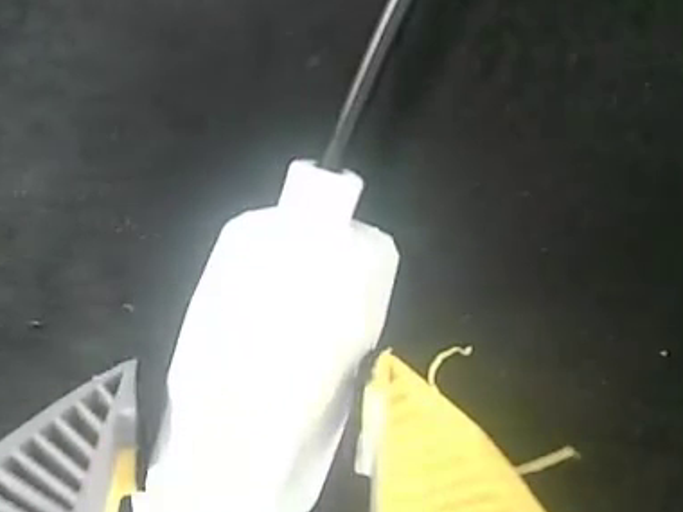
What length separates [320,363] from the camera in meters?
0.11

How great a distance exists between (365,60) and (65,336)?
0.06 m

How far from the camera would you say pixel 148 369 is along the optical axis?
0.434ft

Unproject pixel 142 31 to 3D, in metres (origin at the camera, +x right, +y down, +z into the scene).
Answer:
(-0.028, -0.032, 0.116)

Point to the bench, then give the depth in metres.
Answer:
[610, 123], 0.130 metres

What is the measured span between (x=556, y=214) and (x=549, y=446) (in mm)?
41

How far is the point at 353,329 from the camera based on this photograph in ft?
0.38

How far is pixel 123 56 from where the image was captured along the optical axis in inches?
4.58

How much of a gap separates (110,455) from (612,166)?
0.09m

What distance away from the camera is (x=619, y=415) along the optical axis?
5.78 inches

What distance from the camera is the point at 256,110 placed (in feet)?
0.40

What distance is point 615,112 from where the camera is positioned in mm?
130

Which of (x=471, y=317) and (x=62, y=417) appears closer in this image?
(x=62, y=417)

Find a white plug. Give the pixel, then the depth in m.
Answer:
(277,311), 0.110 m

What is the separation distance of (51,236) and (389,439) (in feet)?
0.20

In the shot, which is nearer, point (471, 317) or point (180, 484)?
point (180, 484)

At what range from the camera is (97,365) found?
0.429 feet

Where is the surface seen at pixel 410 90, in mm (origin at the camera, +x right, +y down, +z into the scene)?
(10, -24, 124)
